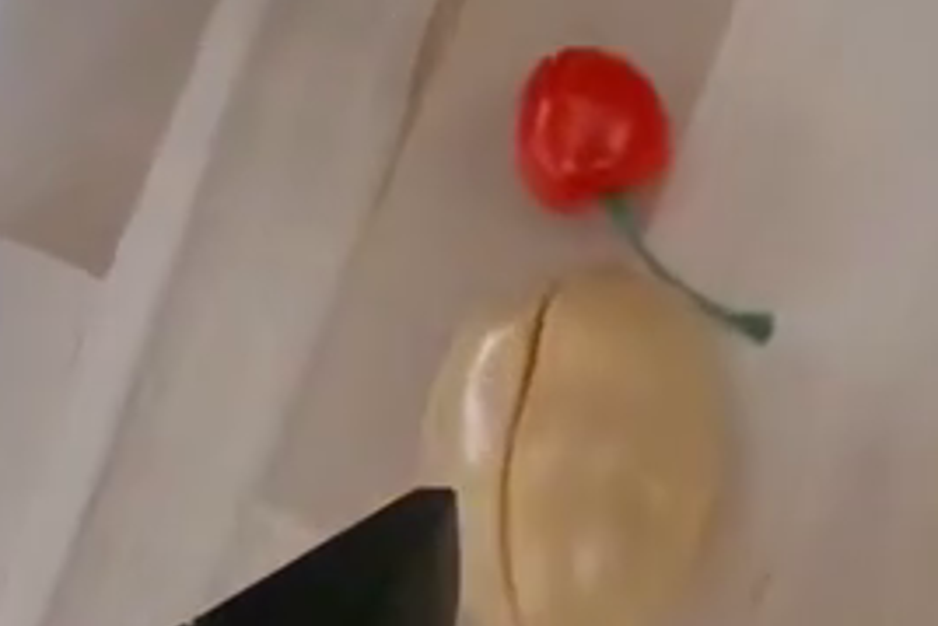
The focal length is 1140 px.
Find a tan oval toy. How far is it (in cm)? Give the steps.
Position in the image: (575, 424)
Edge pixels: (428, 465), (722, 465)
Span in the image = 722 − 428 = 294 px
Real span ≈ 4.1 cm
Depth = focal length × real span / span in the image = 1140 × 4.1 / 294 = 15.9 cm
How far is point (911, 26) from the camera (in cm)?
18.2
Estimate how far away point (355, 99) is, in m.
0.200
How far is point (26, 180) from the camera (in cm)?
21.2
